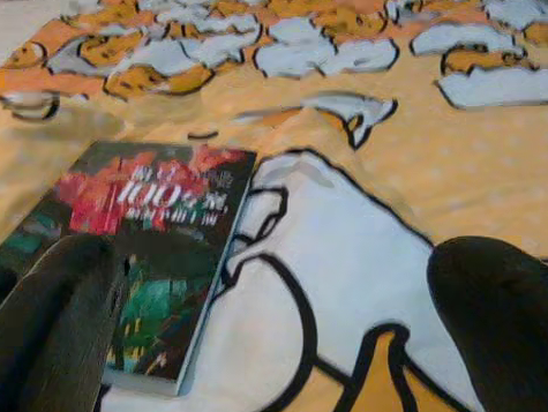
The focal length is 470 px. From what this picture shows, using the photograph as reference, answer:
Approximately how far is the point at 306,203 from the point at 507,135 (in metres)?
0.229

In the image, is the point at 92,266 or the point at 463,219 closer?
the point at 92,266

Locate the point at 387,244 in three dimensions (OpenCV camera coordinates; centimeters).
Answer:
(5.7, 2.0, 24.2)

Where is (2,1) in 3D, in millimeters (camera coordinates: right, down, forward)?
(-624, -471, 1040)

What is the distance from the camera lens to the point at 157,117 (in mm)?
467

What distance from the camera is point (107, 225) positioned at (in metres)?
0.298

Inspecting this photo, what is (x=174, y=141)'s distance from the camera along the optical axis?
1.371ft

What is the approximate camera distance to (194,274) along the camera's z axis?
0.255m

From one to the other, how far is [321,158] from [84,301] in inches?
10.01

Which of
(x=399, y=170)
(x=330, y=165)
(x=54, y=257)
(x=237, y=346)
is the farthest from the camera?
(x=399, y=170)

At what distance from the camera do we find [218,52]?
63.4 cm

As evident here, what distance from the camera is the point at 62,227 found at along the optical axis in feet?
0.983

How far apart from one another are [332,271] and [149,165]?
0.180 m

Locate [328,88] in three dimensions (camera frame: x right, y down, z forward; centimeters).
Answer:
(5.8, -12.7, 51.2)

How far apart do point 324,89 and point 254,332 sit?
0.351 meters

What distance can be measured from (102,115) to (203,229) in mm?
199

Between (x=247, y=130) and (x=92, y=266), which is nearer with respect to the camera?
(x=92, y=266)

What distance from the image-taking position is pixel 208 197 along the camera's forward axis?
0.312 meters

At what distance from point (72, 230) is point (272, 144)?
16.0 centimetres

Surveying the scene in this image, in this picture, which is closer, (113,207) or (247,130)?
(113,207)

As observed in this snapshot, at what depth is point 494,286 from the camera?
0.269 feet

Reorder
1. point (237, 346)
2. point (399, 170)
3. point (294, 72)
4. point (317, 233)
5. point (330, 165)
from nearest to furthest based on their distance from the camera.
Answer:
point (237, 346) → point (317, 233) → point (330, 165) → point (399, 170) → point (294, 72)

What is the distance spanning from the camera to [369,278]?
227 millimetres
